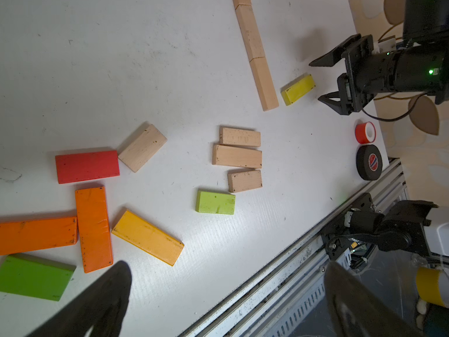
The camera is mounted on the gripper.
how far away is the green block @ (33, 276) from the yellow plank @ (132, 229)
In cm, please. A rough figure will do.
10

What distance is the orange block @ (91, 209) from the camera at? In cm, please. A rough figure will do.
22

